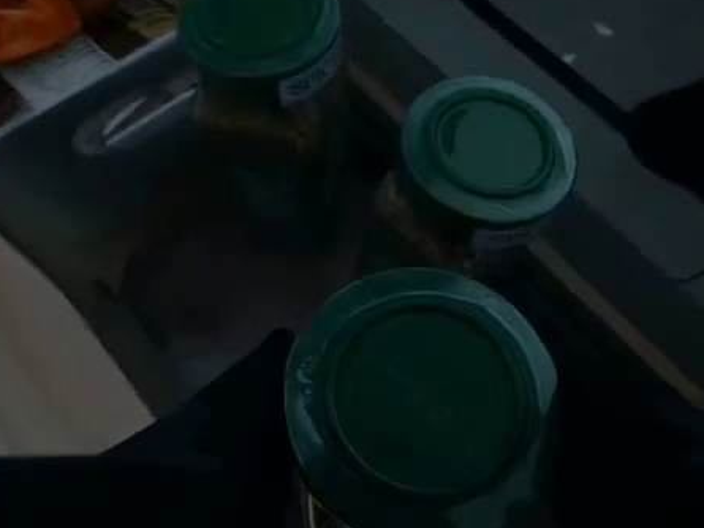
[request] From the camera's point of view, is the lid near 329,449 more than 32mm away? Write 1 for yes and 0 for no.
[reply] 1
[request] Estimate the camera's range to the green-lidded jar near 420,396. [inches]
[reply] 3.1in.
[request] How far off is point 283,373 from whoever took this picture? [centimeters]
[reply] 8.4cm.
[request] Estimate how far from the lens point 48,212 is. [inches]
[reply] 6.6in.
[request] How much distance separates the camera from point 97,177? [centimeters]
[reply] 18.2cm.
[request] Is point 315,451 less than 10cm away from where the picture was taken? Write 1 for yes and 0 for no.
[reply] 1
